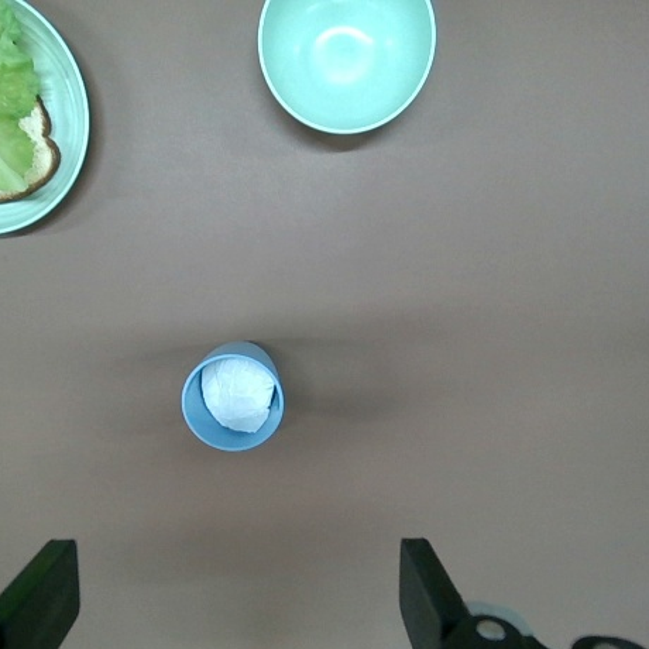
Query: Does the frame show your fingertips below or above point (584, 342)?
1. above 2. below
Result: 2
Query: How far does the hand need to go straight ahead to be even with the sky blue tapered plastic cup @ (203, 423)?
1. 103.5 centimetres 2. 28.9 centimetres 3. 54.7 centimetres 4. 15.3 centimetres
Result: 2
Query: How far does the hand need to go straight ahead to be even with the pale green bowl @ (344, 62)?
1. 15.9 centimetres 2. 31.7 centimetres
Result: 2
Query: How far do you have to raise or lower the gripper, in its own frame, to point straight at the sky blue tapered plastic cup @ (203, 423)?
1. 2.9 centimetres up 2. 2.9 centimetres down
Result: 2
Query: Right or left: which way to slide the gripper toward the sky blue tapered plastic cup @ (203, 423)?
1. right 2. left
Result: 2
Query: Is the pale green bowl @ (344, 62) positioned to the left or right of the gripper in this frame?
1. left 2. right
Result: 2
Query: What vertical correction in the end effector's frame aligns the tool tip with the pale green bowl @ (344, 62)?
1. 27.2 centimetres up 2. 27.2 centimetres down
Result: 1
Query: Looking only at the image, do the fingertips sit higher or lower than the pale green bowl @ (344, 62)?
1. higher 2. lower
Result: 2
